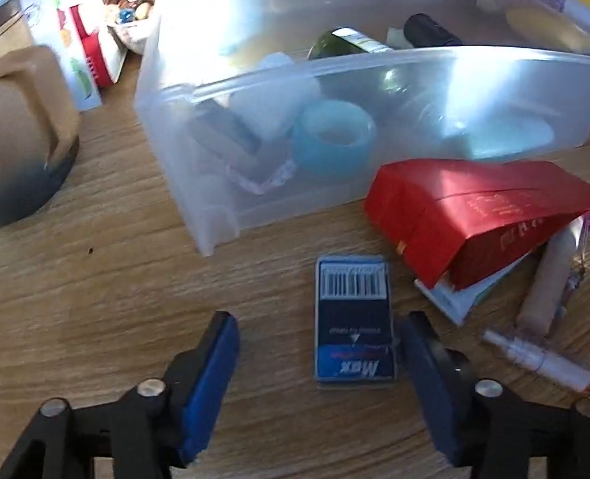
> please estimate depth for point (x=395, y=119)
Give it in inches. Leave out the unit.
4.7
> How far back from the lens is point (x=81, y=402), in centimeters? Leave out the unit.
11.1
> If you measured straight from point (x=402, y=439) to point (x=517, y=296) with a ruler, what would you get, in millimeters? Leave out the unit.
77
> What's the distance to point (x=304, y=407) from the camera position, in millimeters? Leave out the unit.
110
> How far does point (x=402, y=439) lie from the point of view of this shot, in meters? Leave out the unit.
0.101
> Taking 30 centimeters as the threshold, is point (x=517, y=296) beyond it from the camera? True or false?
false
